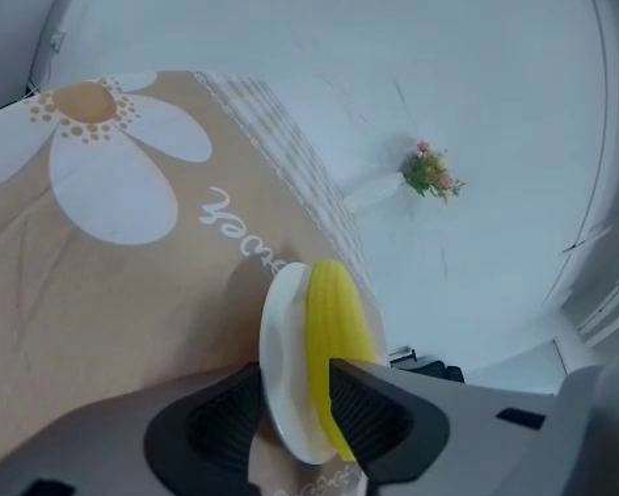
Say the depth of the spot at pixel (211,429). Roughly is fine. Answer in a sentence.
From the lens, the spot at pixel (211,429) is about 5 centimetres away.
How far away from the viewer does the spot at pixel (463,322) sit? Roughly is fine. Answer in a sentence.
From where the picture was taken, the spot at pixel (463,322) is about 137 centimetres away.
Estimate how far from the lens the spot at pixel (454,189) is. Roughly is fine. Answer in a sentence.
The spot at pixel (454,189) lies at roughly 53 centimetres from the camera.
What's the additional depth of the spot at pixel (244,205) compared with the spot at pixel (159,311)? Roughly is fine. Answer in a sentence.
The additional distance from the camera to the spot at pixel (244,205), beyond the spot at pixel (159,311), is 9 centimetres.
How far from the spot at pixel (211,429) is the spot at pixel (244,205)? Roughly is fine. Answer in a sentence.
distance from the spot at pixel (244,205) to the spot at pixel (211,429) is roughly 15 centimetres
